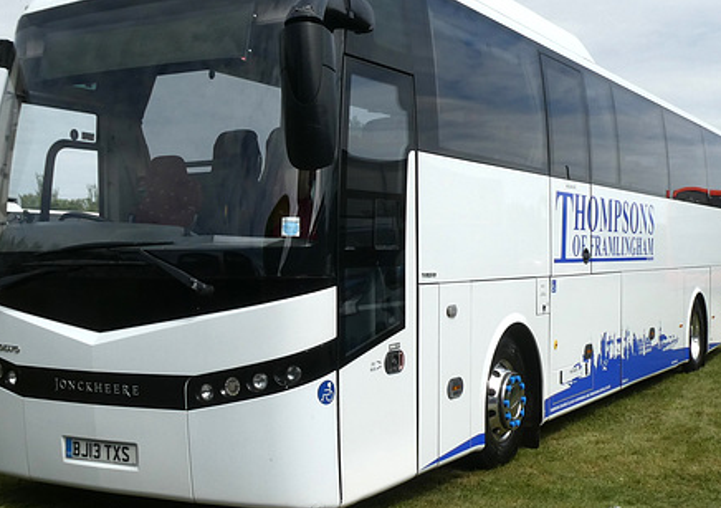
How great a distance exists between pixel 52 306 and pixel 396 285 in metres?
2.09

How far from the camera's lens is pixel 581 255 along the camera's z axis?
379 inches

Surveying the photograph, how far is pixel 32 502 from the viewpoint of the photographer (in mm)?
6927

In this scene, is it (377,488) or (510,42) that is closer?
(377,488)

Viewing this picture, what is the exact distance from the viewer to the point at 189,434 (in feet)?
19.0

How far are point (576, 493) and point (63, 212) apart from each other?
13.1 feet

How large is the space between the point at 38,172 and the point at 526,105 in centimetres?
403

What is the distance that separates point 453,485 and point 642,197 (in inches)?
208

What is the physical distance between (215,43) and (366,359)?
2.04 m

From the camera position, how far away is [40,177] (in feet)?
20.6

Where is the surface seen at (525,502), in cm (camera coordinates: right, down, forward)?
(111, 168, 701)

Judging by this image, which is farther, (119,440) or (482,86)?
(482,86)

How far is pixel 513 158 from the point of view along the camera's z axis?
809cm

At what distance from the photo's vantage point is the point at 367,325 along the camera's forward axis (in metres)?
6.11

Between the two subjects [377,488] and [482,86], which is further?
[482,86]

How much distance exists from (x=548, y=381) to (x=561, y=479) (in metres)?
1.15

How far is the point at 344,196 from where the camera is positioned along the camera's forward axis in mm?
5891

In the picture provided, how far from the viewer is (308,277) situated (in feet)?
18.7

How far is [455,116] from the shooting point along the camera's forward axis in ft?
23.6

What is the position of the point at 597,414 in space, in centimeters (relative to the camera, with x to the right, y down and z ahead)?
(249, 168, 1086)

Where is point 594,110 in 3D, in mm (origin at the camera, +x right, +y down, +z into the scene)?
(2304, -1418, 10097)
